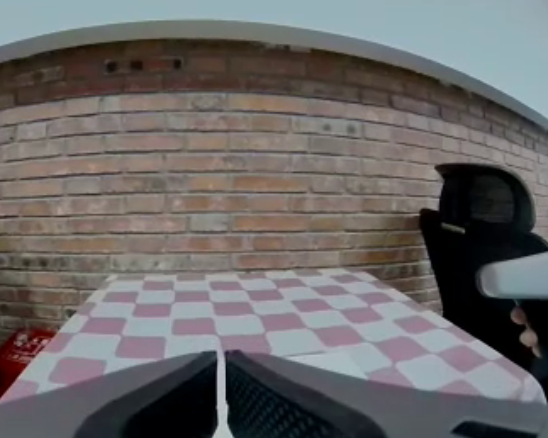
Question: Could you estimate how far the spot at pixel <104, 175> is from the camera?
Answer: Around 614mm

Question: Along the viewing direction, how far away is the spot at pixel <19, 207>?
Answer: Around 543mm

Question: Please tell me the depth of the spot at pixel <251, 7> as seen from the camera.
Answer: Around 544mm

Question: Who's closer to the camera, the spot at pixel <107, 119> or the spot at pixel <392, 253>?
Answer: The spot at pixel <107, 119>

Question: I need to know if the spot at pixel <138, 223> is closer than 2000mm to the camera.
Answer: Yes

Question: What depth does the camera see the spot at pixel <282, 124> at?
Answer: Around 737mm

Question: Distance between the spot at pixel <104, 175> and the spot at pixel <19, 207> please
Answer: Around 312mm

